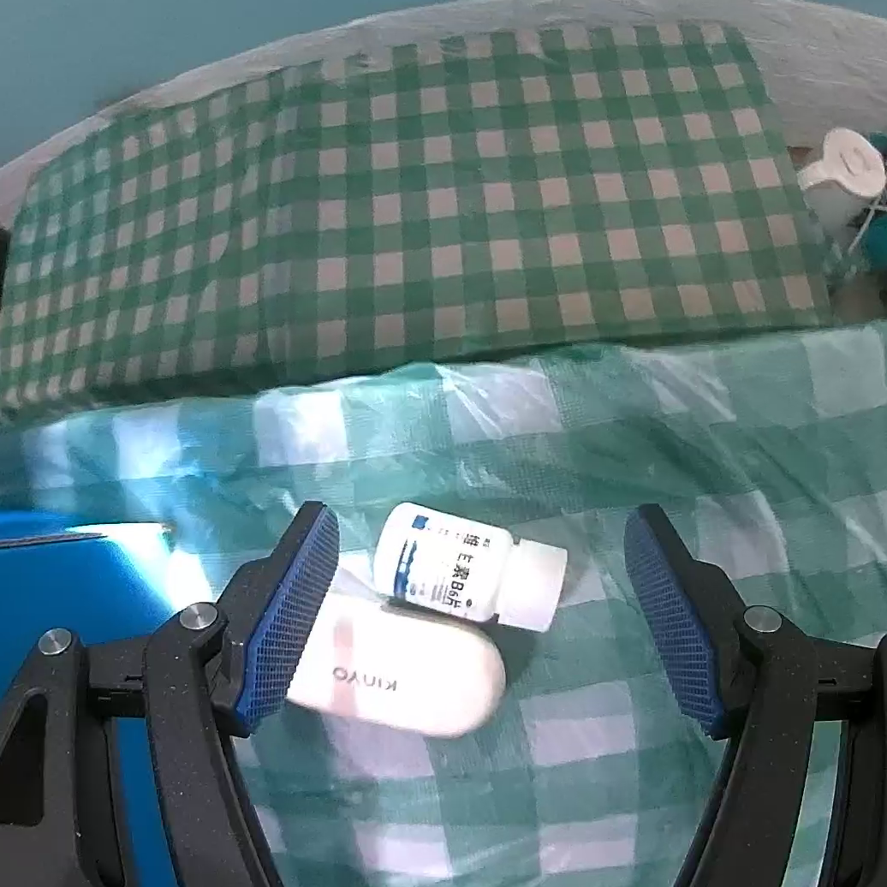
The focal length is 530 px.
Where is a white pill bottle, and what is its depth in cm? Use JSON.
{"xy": [434, 561], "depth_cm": 13.0}
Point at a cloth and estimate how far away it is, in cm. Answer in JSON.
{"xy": [795, 441], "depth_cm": 14.8}
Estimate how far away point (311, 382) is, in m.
0.509
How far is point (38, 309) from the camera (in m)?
0.594
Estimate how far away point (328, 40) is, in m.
0.543
